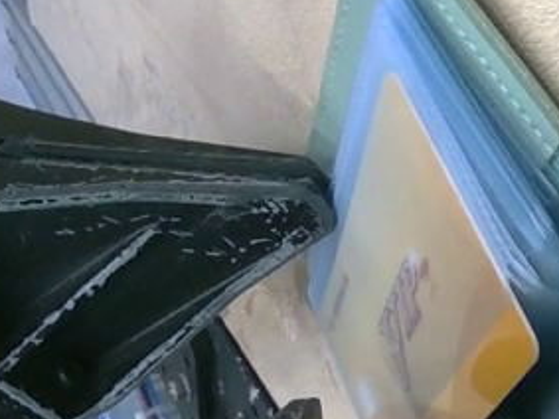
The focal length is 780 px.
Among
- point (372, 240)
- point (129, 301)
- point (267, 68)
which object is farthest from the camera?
point (267, 68)

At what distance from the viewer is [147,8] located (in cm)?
30.5

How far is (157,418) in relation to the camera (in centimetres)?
47.6

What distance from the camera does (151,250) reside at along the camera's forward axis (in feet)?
0.559

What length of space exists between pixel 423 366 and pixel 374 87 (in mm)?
51

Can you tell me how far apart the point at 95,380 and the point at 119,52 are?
0.209 metres

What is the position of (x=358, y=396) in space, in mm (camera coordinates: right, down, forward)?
(18, 43, 175)

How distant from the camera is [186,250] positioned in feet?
0.561

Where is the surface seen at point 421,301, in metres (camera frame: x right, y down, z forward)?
(0.025, 0.016, 0.135)

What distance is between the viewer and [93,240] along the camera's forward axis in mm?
168

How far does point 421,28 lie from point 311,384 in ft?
0.471

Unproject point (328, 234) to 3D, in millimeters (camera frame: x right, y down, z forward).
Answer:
(11, 6, 175)

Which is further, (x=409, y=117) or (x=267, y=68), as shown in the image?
(x=267, y=68)

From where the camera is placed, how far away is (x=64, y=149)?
172mm

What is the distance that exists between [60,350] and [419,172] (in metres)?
0.097

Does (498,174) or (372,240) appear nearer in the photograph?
(498,174)

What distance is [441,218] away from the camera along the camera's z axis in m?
0.124

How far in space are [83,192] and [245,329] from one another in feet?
0.473

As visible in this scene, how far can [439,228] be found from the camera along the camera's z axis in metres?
0.125

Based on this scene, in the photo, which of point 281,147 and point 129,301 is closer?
point 129,301

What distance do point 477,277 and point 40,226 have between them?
93mm

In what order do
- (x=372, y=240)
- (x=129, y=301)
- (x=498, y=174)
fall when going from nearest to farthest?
(x=498, y=174) < (x=372, y=240) < (x=129, y=301)

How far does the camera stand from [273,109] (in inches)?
8.58
